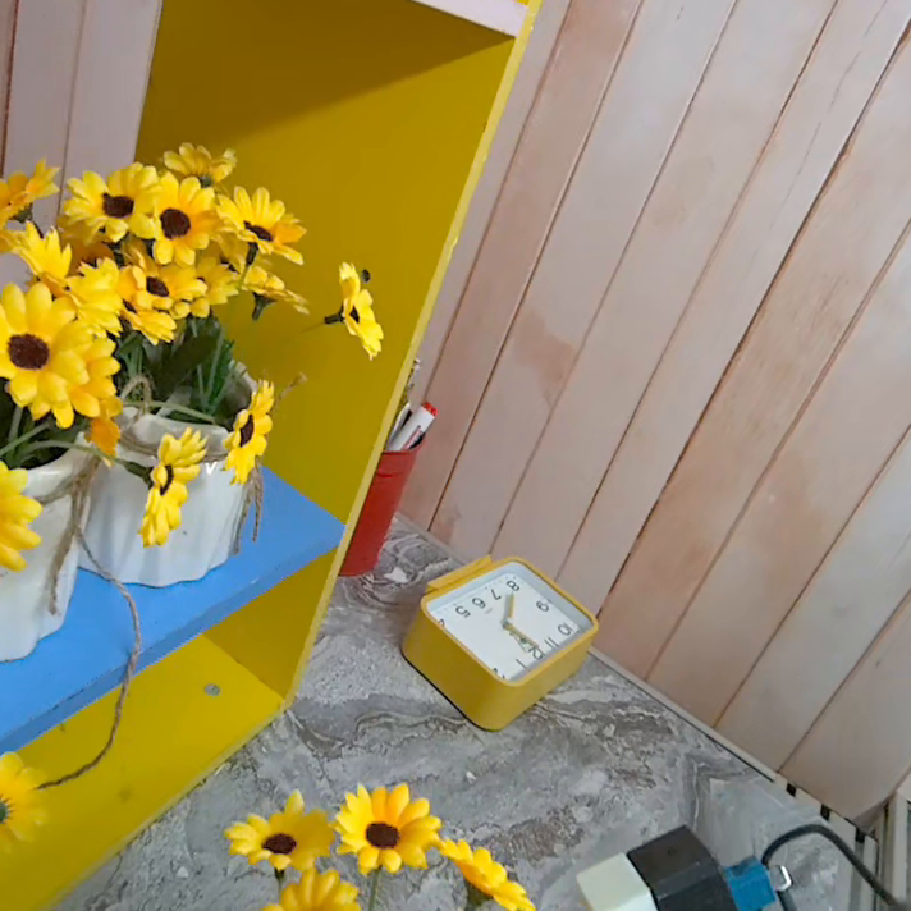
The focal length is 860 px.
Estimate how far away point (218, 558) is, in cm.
40.3
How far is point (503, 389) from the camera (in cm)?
80.5
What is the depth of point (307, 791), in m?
0.511
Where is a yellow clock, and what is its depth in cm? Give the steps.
Position in the image: (502, 628)
Edges: (439, 580), (552, 687)
Apparent size = sqrt((552 - 439)**2 + (687 - 580)**2) = 156 px
True size ~ 11.2 cm
Depth = focal length * true size / apparent size = 860 * 11.2 / 156 = 61.7 cm
